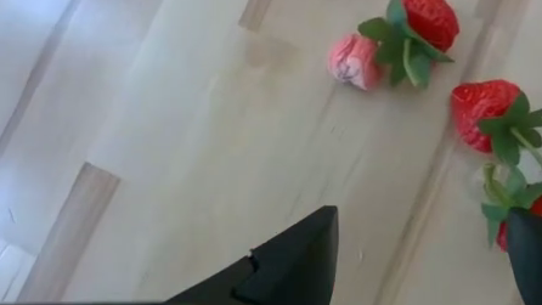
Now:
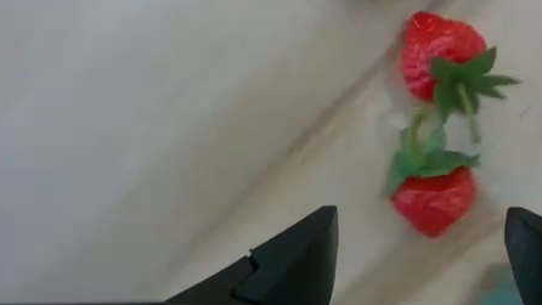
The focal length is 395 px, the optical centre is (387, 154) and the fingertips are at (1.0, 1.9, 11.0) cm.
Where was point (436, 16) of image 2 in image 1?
[470, 84]
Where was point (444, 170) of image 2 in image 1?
[529, 203]
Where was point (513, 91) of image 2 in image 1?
out of view
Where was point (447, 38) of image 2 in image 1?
[483, 100]
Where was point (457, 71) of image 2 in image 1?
[503, 120]
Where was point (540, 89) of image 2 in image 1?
out of view
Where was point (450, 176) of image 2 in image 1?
[537, 206]
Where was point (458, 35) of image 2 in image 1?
[492, 94]
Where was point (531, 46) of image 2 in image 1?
out of view
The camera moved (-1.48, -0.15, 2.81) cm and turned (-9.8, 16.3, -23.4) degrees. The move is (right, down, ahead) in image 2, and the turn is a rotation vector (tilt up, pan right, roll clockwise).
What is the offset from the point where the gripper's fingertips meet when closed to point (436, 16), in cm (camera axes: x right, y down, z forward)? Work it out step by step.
In image 1: (470, 84)
Lens distortion: small
Without the rotation = (470, 84) rotated by (9.8, -16.3, 23.4) degrees = (395, 33)
Parallax in x = 395 - 436 = -41 px
Pixels from centre = 395 - 387 = 8 px
Depth = (focal length · move right - pixels from centre · move ahead) / parallax = (395 · (-1.48) - 8 · 2.81) / (-41) = (-584.6 - 22.48) / (-41) = -607.08 / (-41) = 14.8 cm
Right of the camera = (x - centre x) · depth / focal length = (436 - 387) · 14.8 / 395 = 1.8 cm
Down from the camera = (y - centre y) · depth / focal length = (16 - 154) · 14.8 / 395 = -5.2 cm
Offset = (right, down, depth) - fingertips = (1.8, -5.2, 14.8) - (1.0, 1.9, 11.0) = (0.8, -7.1, 3.8) cm
Between the fingers? no
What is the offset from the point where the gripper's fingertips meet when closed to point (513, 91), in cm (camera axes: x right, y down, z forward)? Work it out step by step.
In image 1: out of view, so can't triangulate
Depth by eye ≈ 17.2 cm
Right of the camera = (x - centre x) · depth / focal length = (513 - 387) · 17.2 / 395 = 5.5 cm
Down from the camera = (y - centre y) · depth / focal length = (91 - 154) · 17.2 / 395 = -2.7 cm
Offset = (right, down, depth) - fingertips = (5.5, -2.7, 17.2) - (1.0, 1.9, 11.0) = (4.5, -4.6, 6.2) cm
Between the fingers? no
